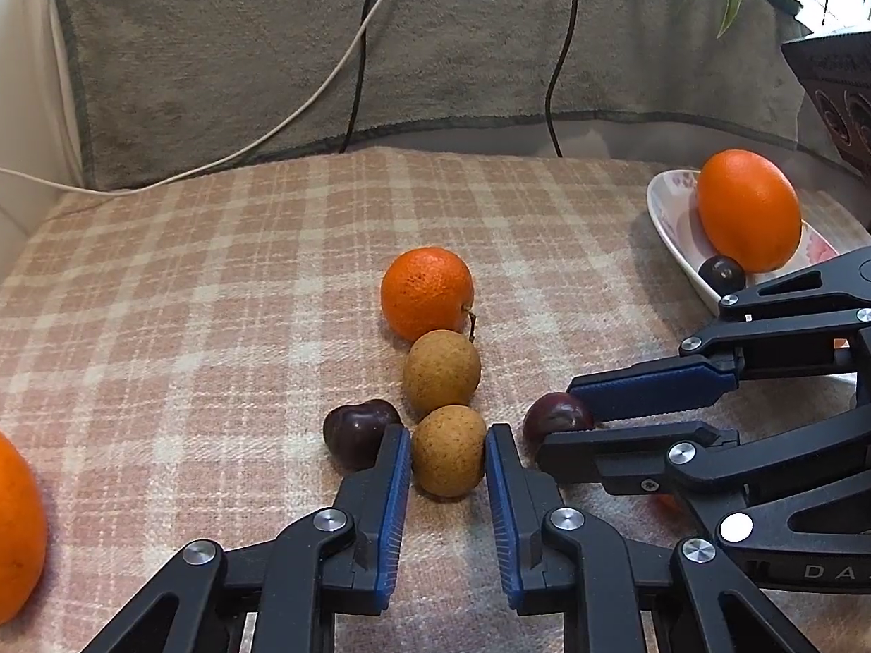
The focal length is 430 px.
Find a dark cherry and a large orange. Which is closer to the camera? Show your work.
Dark cherry: pixel (352, 431), depth ≈ 12.1 cm
Large orange: pixel (747, 205), depth ≈ 18.8 cm
Comparison: 12.1 < 18.8
Closer to the camera: dark cherry
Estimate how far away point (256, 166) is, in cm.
24.8
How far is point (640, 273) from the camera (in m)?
0.212
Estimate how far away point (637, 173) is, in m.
0.302
